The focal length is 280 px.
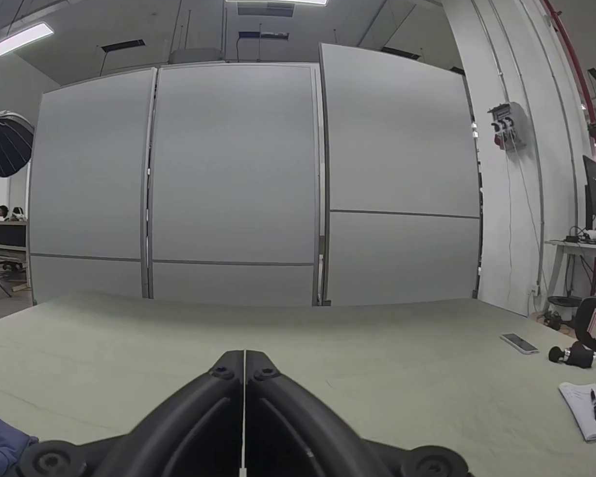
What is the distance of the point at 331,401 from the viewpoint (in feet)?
1.647

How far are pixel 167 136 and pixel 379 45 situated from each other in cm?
609.6

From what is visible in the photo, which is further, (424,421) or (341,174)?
(341,174)

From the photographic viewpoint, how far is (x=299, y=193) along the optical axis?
156.5 centimetres

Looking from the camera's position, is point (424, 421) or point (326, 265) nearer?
point (424, 421)

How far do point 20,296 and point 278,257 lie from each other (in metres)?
2.924

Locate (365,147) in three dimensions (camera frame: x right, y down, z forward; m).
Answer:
(0.423, -0.547, 1.605)

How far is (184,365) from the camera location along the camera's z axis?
0.585 metres

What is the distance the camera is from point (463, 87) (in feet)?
5.705

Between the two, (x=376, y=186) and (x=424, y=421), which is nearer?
(x=424, y=421)

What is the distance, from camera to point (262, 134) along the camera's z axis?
1.516 metres

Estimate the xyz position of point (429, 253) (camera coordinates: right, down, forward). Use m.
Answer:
(0.870, 0.098, 1.708)

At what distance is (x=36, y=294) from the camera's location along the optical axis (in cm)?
129.7

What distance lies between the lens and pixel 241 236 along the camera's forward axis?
152.4 cm

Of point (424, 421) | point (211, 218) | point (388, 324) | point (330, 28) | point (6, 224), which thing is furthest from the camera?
point (330, 28)

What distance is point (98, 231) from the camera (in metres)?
1.370

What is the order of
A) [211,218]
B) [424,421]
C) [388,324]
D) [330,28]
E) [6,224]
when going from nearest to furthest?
1. [424,421]
2. [388,324]
3. [211,218]
4. [6,224]
5. [330,28]

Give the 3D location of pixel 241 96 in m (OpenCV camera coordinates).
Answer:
(-0.313, -0.851, 1.485)

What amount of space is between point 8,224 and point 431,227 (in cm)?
456.3

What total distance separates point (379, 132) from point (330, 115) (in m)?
0.328

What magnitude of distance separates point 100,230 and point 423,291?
2092 millimetres

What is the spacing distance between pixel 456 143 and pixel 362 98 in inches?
30.25

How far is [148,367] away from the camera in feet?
1.786
